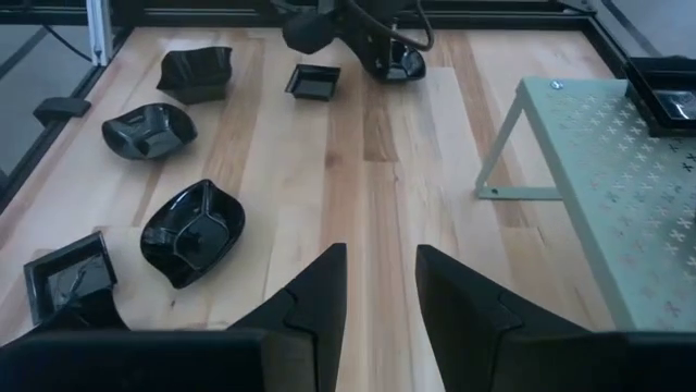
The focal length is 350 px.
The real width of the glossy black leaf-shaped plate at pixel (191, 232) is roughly 9 centimetres.
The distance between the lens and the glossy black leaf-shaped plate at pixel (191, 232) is 33 centimetres.
